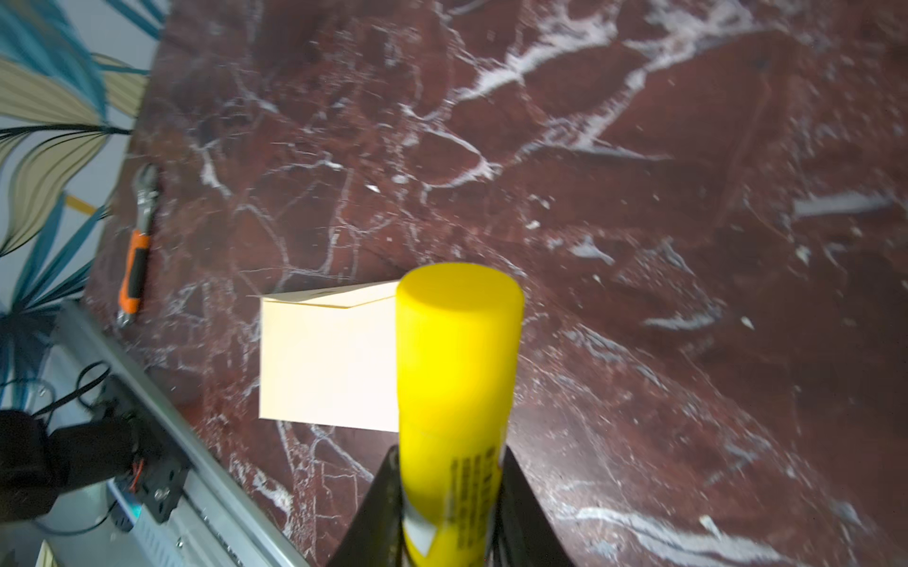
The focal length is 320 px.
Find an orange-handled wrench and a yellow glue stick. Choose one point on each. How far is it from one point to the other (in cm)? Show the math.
Orange-handled wrench: at (146, 176), depth: about 42.5 cm
Yellow glue stick: at (458, 302), depth: about 5.7 cm
Offset in the image plane: about 42.3 cm
Depth offset = 42.5 - 5.7 = 36.8 cm
Straight-line distance = sqrt(offset in the image plane^2 + depth offset^2) = sqrt(42.3^2 + 36.8^2) = 56.1 cm
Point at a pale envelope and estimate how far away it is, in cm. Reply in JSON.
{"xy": [329, 355], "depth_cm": 28.0}
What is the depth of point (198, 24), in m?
0.428
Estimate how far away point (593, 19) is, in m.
0.215
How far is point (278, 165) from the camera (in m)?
0.333
